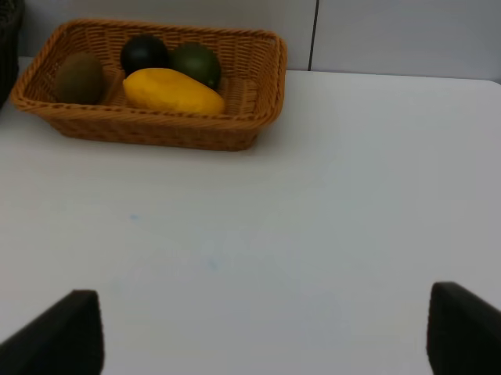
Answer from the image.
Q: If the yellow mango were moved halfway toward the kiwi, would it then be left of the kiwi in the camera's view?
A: no
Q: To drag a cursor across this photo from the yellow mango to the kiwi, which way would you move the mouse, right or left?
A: left
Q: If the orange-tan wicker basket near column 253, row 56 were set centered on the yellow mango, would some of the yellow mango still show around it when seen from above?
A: no
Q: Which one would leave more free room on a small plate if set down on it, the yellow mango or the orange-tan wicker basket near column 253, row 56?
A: the yellow mango
